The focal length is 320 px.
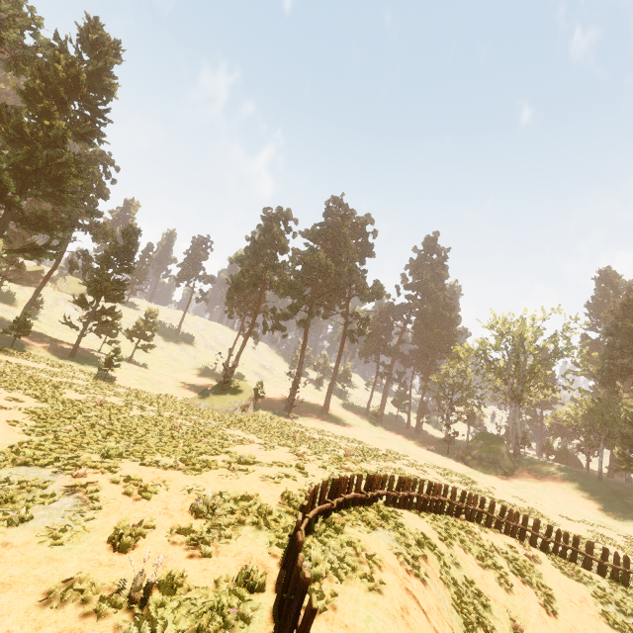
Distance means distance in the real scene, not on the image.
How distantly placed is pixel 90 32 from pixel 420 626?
4889 centimetres

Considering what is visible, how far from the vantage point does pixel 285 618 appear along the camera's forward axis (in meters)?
4.91

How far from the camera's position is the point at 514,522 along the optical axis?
52.0 feet

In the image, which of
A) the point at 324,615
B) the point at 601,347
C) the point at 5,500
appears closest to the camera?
the point at 324,615

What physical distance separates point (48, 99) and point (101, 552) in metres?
37.1

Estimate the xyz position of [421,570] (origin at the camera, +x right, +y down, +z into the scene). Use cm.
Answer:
(291, 700, 873)

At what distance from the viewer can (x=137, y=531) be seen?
267 inches

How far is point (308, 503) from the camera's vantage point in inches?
270

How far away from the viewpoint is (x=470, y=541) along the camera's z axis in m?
13.3

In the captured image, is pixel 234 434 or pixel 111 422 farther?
pixel 234 434

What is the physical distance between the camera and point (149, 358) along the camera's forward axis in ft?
181

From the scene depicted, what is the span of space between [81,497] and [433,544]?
10.9 metres

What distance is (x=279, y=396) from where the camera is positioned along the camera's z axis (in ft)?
193

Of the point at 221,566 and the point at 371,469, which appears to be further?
the point at 371,469

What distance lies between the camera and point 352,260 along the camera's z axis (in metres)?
54.2

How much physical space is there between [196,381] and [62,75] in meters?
39.1

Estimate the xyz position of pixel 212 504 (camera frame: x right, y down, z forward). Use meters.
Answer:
(-2.76, 4.98, 8.36)

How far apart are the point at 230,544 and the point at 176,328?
7848 centimetres

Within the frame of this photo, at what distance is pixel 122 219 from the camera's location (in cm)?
7562

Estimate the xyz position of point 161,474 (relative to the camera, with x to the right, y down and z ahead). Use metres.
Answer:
(-4.88, 4.97, 9.97)

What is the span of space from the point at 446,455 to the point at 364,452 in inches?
924

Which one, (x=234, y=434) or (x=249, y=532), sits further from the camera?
(x=234, y=434)

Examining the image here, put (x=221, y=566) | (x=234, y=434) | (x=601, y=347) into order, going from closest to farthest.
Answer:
1. (x=221, y=566)
2. (x=234, y=434)
3. (x=601, y=347)
